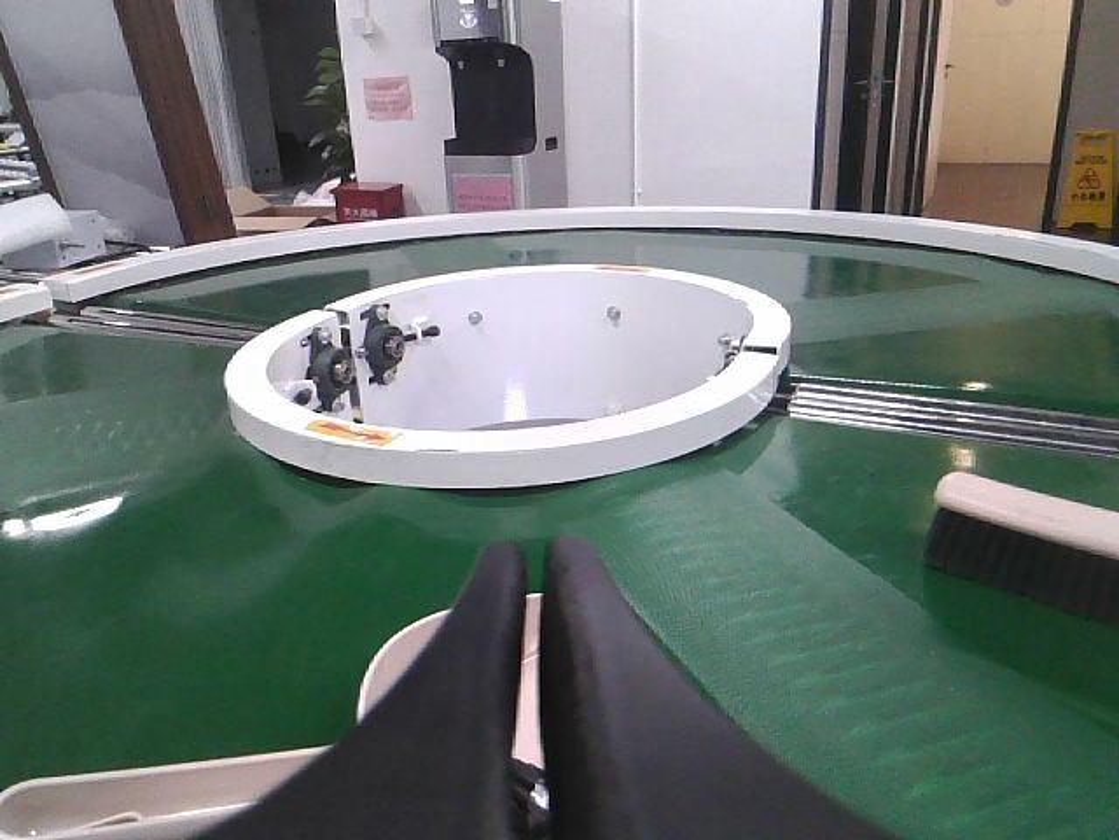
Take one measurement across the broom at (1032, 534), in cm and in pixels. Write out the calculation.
Actual size ~ 6.1 cm
Edges: (1017, 593), (1043, 493)
Size in the image = sqrt((1043 - 1017)**2 + (593 - 493)**2) = 103 px
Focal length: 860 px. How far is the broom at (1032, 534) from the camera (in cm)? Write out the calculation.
Depth = focal length * actual size / size in the image = 860 * 6.1 / 103 = 50.9 cm
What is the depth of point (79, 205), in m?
2.037
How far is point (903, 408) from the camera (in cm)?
79.2
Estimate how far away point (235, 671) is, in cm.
48.3
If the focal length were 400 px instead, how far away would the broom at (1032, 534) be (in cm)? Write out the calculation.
Depth = focal length * actual size / size in the image = 400 * 6.1 / 103 = 23.7 cm
